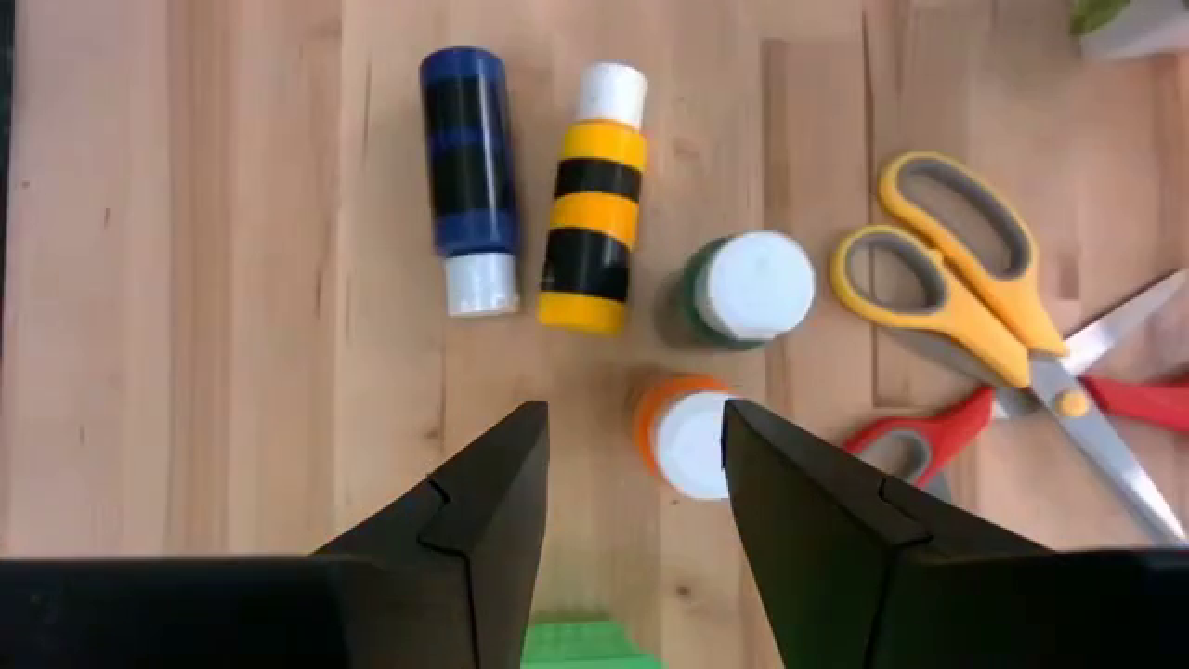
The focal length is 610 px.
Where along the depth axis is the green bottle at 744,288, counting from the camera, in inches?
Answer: 5.9 inches
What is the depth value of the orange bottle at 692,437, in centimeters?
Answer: 15.0 centimeters
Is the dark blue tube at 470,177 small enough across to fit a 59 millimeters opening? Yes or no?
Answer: yes
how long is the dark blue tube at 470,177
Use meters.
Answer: 0.099 meters
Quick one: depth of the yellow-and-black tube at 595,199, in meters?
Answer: 0.219 meters
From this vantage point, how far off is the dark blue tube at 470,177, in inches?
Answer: 8.7 inches
